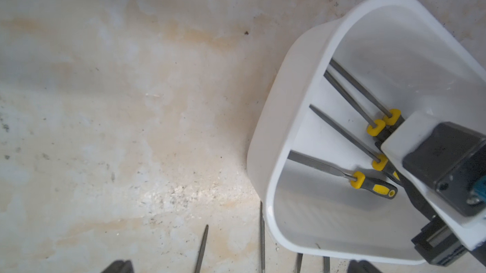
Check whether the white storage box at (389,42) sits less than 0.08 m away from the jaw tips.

no

